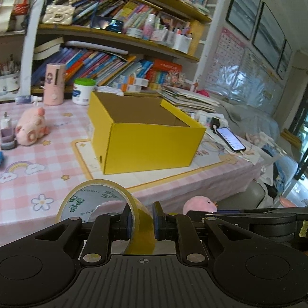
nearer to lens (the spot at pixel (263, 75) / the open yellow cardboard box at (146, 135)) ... the open yellow cardboard box at (146, 135)
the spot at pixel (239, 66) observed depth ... 169.8 cm
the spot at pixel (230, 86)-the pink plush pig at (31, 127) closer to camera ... the pink plush pig at (31, 127)
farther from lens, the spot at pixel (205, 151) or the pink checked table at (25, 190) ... the spot at pixel (205, 151)
